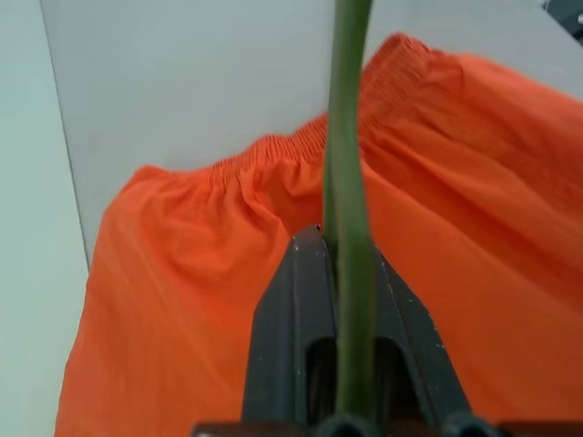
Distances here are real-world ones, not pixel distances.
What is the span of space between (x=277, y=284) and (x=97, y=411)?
205mm

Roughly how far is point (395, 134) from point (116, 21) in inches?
13.10

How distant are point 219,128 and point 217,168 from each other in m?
0.05

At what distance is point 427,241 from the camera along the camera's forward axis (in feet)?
0.60

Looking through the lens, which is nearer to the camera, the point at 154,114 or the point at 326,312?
the point at 326,312

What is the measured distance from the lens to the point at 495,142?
19.7cm

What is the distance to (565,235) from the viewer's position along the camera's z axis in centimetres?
17.0

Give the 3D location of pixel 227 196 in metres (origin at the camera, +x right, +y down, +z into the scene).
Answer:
(-0.039, -0.014, 0.227)

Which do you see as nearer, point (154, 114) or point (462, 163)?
point (462, 163)

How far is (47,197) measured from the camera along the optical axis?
12.98 inches

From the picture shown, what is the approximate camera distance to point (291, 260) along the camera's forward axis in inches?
2.99

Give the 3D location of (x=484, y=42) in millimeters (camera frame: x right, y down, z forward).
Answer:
(134, -121, 246)

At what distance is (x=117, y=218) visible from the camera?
0.22m

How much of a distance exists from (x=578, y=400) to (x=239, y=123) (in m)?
0.27

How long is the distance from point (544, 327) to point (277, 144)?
0.18m

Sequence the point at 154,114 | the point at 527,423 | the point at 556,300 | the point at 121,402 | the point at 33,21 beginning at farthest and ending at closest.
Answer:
the point at 33,21, the point at 154,114, the point at 121,402, the point at 556,300, the point at 527,423

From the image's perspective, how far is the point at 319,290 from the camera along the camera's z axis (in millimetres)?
69

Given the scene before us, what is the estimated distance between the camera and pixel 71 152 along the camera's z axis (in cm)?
33.8

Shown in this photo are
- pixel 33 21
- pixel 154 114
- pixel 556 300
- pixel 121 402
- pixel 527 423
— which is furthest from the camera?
pixel 33 21

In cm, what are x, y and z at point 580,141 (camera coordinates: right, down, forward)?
(14.5, -3.8, 17.7)

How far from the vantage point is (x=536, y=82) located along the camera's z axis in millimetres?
194

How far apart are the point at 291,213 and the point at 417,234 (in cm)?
7.3

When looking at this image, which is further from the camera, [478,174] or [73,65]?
[73,65]
